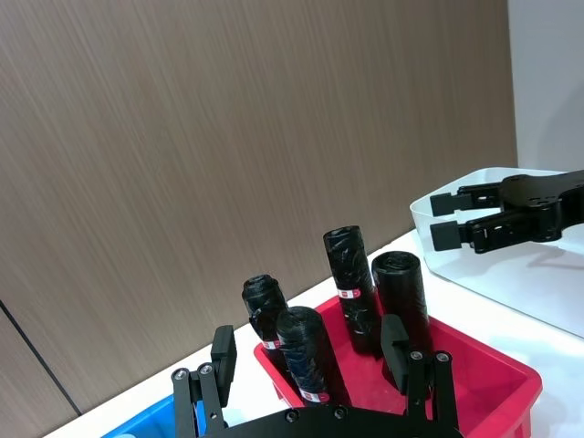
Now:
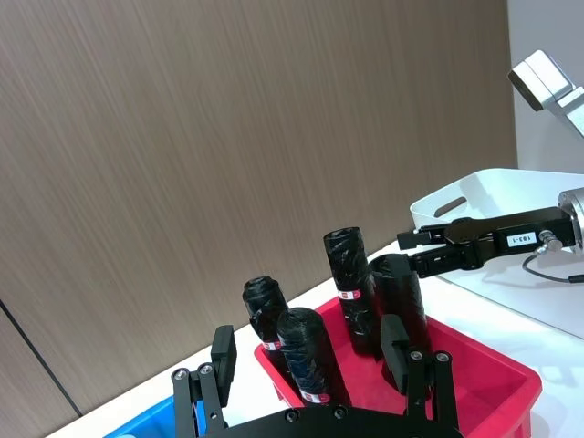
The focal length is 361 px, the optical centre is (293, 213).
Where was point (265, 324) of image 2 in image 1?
[265, 323]
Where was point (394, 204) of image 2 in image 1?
[394, 203]
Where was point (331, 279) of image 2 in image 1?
[331, 278]
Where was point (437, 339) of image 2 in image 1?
[438, 339]
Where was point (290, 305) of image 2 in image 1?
[290, 304]
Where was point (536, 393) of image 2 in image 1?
[536, 392]
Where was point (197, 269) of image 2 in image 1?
[197, 268]
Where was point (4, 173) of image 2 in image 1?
[2, 172]
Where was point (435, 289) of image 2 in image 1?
[435, 288]
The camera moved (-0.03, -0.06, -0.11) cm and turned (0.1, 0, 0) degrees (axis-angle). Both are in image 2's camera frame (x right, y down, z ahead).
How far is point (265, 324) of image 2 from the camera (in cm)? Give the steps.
In image 1: (265, 323)
Lens distortion: small
With the camera's turn undone = (265, 323) rotated by (-0.1, 0, 0) degrees = (265, 324)
Shift in x = 265 - 265 = 0 px, too small to triangulate
Estimated depth ≈ 36.7 cm
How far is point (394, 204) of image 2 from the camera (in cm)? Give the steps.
In image 1: (394, 203)
Lens distortion: small
With the camera's turn undone = (394, 203) rotated by (-0.1, 0, 0) degrees = (394, 204)
Shift in x = 394 - 394 = 0 px, too small to triangulate
Estimated depth ≈ 69.9 cm
